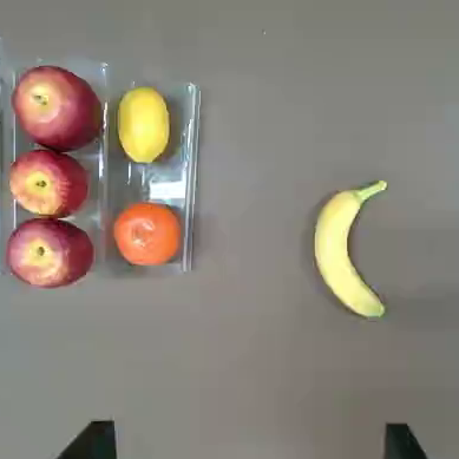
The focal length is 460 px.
Suppose the banana is pushed on its right side, camera view. Does it slide toward the lemon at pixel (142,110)? yes
Which side of the banana, left or right from the camera's view, can a gripper come in from sideways with no risk of bumping the lemon? right
